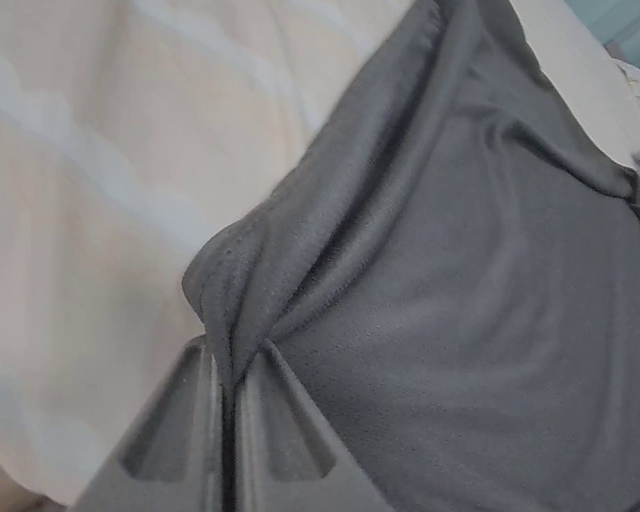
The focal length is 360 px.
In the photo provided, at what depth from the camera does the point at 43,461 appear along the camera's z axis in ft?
0.26

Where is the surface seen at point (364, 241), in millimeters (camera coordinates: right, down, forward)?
(16, -5, 131)

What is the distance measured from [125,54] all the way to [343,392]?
0.14 m

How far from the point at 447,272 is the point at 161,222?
0.393 feet

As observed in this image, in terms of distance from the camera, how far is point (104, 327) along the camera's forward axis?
9.0cm

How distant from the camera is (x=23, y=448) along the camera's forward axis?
0.256ft

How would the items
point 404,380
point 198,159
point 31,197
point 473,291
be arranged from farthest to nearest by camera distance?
point 473,291 → point 404,380 → point 198,159 → point 31,197

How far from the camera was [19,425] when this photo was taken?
0.08m

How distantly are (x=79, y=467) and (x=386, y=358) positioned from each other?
0.339ft

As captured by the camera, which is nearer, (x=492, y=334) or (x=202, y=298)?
(x=202, y=298)

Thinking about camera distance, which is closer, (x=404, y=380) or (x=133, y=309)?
(x=133, y=309)

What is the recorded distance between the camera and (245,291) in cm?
10.0

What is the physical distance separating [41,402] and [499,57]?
14.76 inches

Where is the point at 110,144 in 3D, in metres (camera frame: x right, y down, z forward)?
(-0.065, -0.033, 0.095)

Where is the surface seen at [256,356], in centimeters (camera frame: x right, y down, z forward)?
(-1.4, 2.4, 8.5)

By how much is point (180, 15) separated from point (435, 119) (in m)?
0.13

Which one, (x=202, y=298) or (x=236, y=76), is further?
(x=236, y=76)

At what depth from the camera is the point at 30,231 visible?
0.08m

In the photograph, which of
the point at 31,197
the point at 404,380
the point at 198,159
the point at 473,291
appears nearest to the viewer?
the point at 31,197

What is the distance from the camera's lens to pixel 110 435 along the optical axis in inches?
3.50

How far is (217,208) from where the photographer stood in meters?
0.11

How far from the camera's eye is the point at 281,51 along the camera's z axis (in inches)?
5.70

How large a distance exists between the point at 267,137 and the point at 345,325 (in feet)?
0.24
